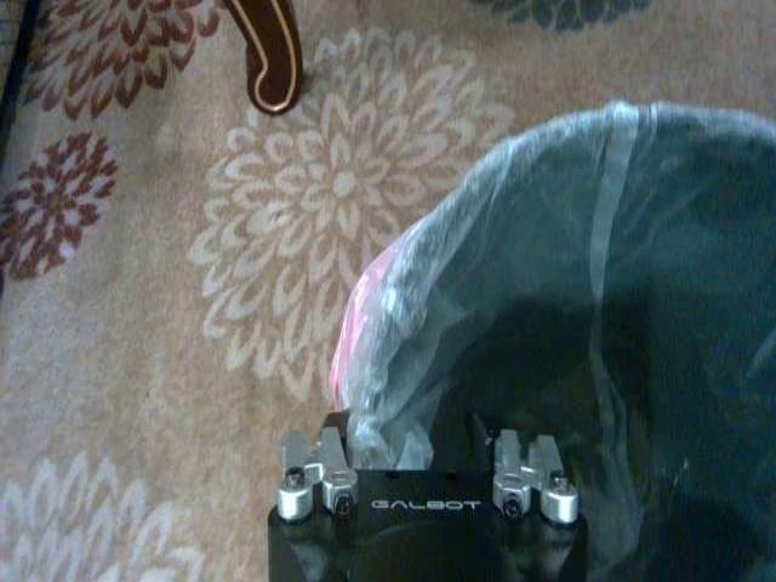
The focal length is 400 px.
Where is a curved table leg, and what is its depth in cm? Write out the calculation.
Location: (268, 87)
Endpoints: (246, 58), (299, 46)
Apparent size = sqrt((299 - 246)^2 + (58 - 46)^2) = 54 px
Real size ≈ 7.1 cm
Depth = focal length * real size / apparent size = 400 * 7.1 / 54 = 52.6 cm
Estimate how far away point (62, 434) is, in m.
0.479
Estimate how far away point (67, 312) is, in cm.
54.6
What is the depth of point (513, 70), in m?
0.514
